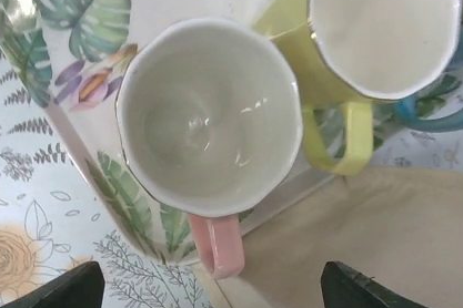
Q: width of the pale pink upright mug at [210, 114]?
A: 8.0 cm
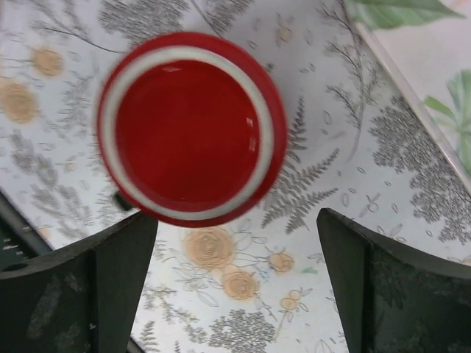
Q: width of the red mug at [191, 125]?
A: 7.6 cm
